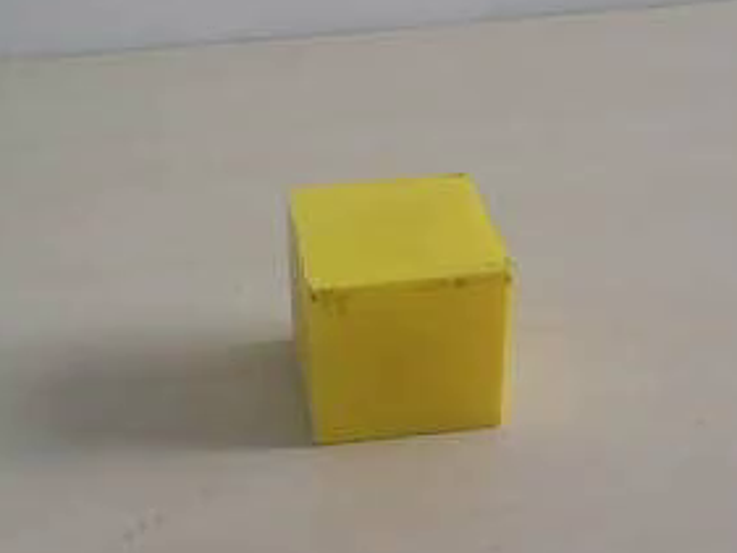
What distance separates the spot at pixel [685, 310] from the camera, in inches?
I'd say 18.0 inches.
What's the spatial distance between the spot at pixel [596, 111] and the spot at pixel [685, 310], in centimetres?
Around 15.9 centimetres, point to point.
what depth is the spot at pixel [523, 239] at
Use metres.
I'd say 0.501 metres.
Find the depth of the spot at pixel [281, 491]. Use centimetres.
I'd estimate 38.4 centimetres.
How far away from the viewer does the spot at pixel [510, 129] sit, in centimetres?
57.9 centimetres or so.
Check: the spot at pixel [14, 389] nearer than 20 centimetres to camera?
no
